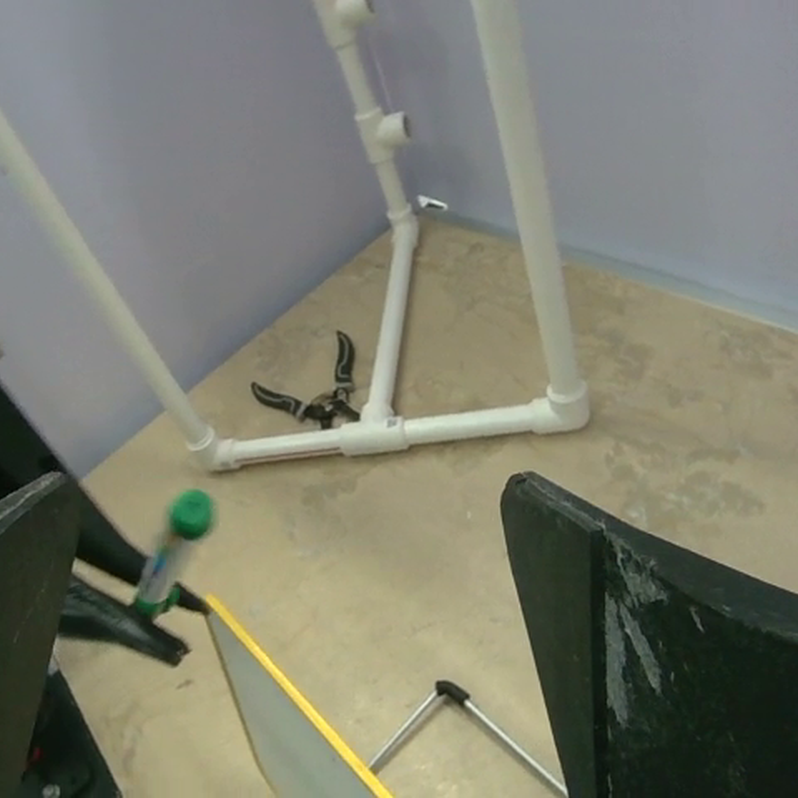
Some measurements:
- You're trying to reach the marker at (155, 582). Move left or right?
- left
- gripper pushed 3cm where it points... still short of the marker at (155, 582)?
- yes
